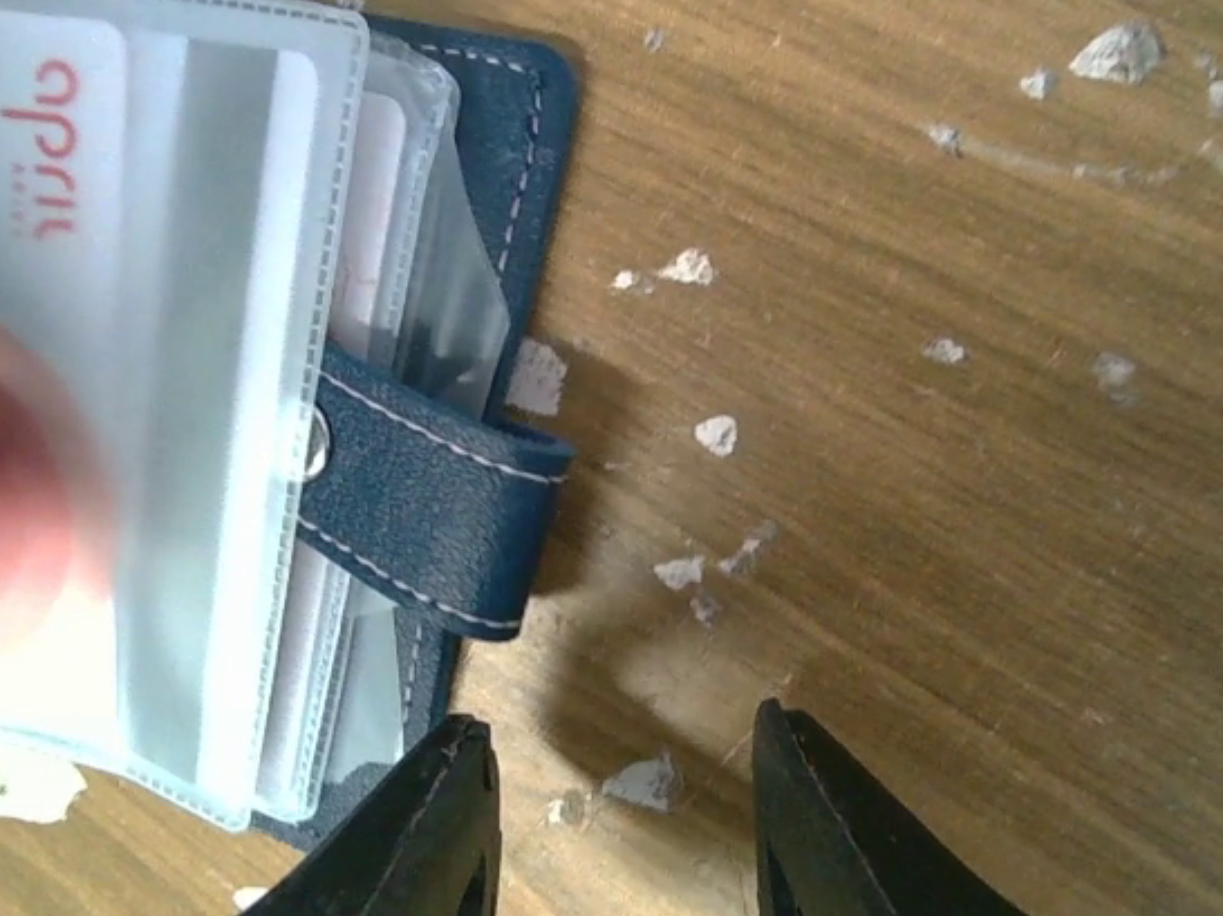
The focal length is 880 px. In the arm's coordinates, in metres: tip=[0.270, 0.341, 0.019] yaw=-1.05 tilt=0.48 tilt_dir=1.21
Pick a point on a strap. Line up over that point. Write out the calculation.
Strap: at (431, 502)
Spot straight below the gripper: (644, 738)
Error right in the image ~ -0.018 m
Error up in the image ~ 0.029 m
Image right, in the arm's axes = (cos(yaw), sin(yaw)) = (cos(-1.05), sin(-1.05)) = (0.498, -0.867)
Image up, in the arm's axes = (-sin(yaw), cos(yaw)) = (0.867, 0.498)
Move = error right * image right + error up * image up = -0.018 * (0.498, -0.867) + 0.029 * (0.867, 0.498) = (0.016, 0.030) m
New position = tip + move = (0.270, 0.341) + (0.016, 0.030) = (0.286, 0.371) m
Distance to move = sqrt(0.016**2 + 0.030**2) = 0.034 m
Lined up before the move (within 0.02 m)? 0.034 >= 0.02, so no
